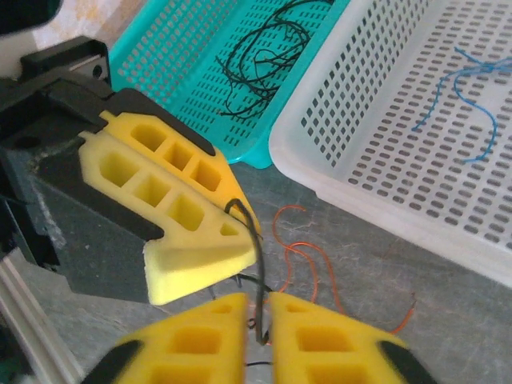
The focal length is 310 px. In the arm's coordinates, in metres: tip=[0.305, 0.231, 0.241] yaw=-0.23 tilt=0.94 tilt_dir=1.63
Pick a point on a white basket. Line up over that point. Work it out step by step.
White basket: at (344, 139)
Going straight down, the gripper lands at: (347, 324)
Offset right in the picture ≈ 0.021 m
Offset up in the picture ≈ 0.173 m
Picture right, in the arm's axes = (cos(yaw), sin(yaw)) = (cos(-0.23), sin(-0.23)) = (0.974, -0.228)
Picture up, in the arm's axes = (-sin(yaw), cos(yaw)) = (0.228, 0.974)
Move = offset right × picture right + offset up × picture up = 0.021 × (0.974, -0.228) + 0.173 × (0.228, 0.974) = (0.060, 0.164) m
Goal = tip + move = (0.305, 0.231) + (0.060, 0.164) = (0.365, 0.395) m
Length of the move = √(0.060² + 0.164²) = 0.175 m
Lined up before moving (within 0.02 m)? 0.175 ≥ 0.02, so no
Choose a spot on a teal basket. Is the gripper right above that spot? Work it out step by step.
Teal basket: at (164, 56)
Going straight down, the gripper lands at: (347, 324)
Offset right in the picture ≈ -0.197 m
Offset up in the picture ≈ 0.339 m
Picture right, in the arm's axes = (cos(yaw), sin(yaw)) = (cos(-0.23), sin(-0.23)) = (0.974, -0.228)
Picture up, in the arm's axes = (-sin(yaw), cos(yaw)) = (0.228, 0.974)
Move = offset right × picture right + offset up × picture up = -0.197 × (0.974, -0.228) + 0.339 × (0.228, 0.974) = (-0.115, 0.375) m
Goal = tip + move = (0.305, 0.231) + (-0.115, 0.375) = (0.190, 0.606) m
Length of the move = √((-0.115)² + 0.375²) = 0.392 m
Lined up (within 0.02 m)? 0.392 ≥ 0.02, so no
